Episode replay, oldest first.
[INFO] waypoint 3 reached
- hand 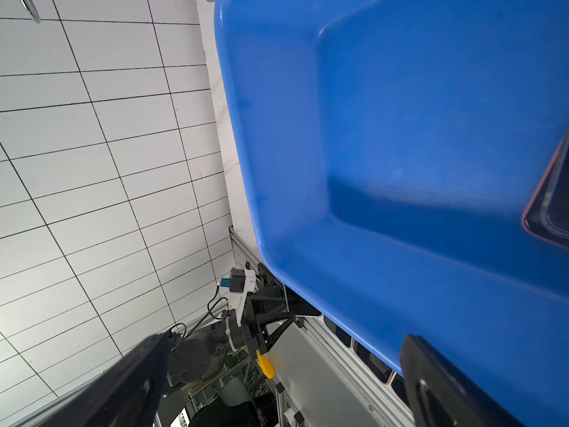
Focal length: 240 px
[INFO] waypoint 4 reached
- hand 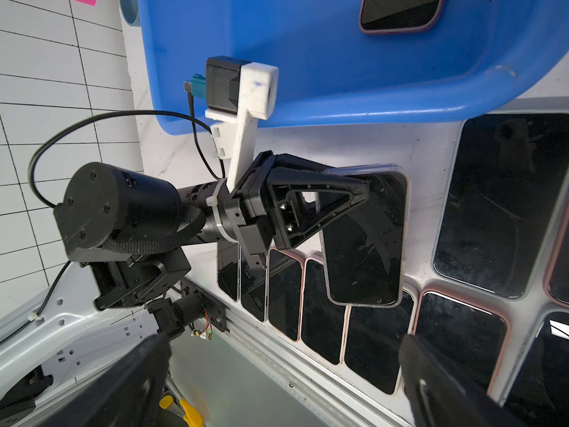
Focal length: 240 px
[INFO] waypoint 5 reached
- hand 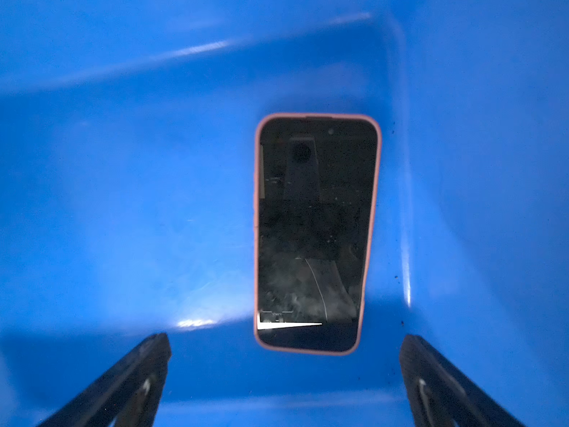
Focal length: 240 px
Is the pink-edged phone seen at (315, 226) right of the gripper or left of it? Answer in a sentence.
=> Aligning the TCP with the pink-edged phone seen at (315, 226) requires a shift to the right.
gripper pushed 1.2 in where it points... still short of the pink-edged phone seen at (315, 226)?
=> Yep.
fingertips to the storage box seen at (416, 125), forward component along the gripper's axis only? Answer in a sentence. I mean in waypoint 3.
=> The along-axis distance from the fingertips to the storage box seen at (416, 125) works out to 7.4 in.
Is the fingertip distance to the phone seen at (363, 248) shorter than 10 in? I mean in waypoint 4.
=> Yep.
